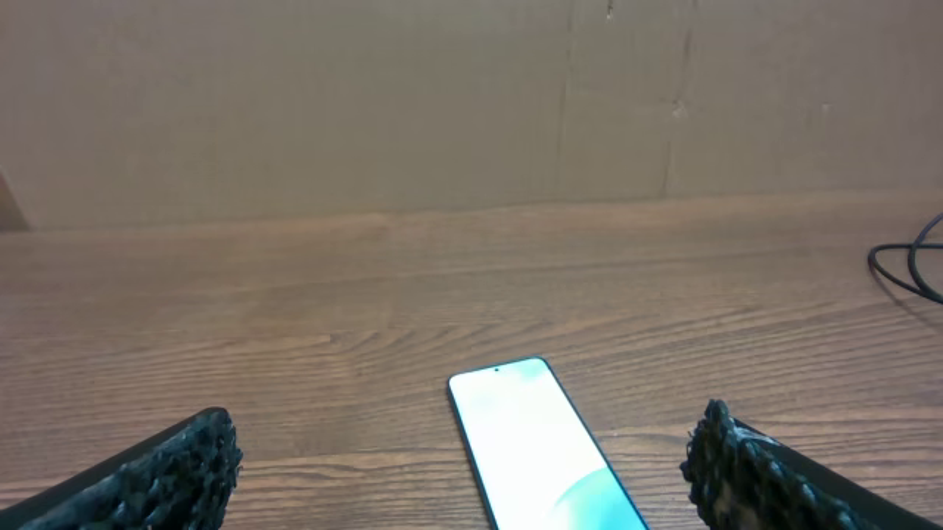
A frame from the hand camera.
the phone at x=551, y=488 z-depth ... 26.4 cm
the phone lateral displacement relative to the gripper ... right by 4.5 cm
wrist image vertical delta from the gripper's centerline to the phone ... down by 15.5 cm
